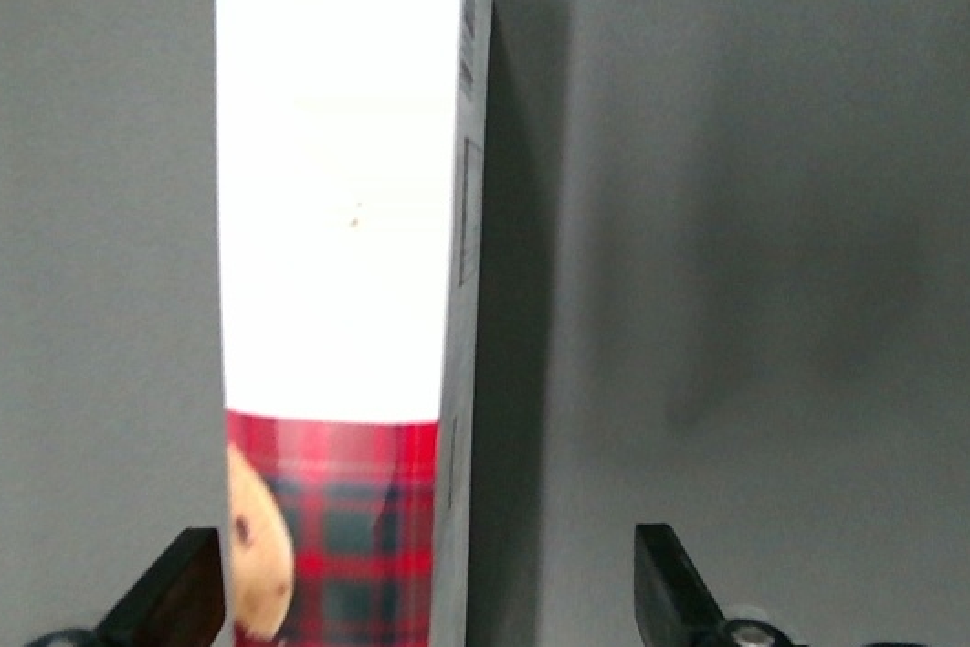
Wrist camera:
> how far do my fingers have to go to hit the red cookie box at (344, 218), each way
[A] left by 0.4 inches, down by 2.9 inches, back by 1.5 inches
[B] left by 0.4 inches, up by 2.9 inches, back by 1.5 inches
B
